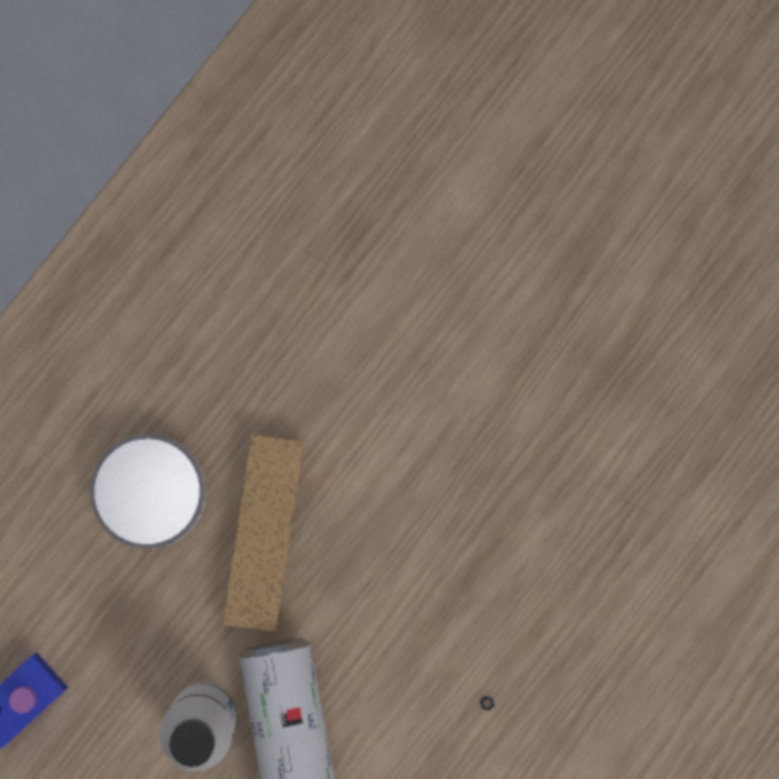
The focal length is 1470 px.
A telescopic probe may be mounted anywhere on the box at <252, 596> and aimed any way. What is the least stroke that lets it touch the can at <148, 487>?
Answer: 2.7 cm
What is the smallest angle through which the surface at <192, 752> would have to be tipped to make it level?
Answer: 0 deg
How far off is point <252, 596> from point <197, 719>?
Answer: 13.0 cm
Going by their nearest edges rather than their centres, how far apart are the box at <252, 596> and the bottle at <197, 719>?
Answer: 4.6 cm
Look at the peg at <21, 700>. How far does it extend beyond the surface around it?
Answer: 1.2 cm
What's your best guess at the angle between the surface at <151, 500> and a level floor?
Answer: 0 deg
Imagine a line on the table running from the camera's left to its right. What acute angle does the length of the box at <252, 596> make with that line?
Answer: 82 deg
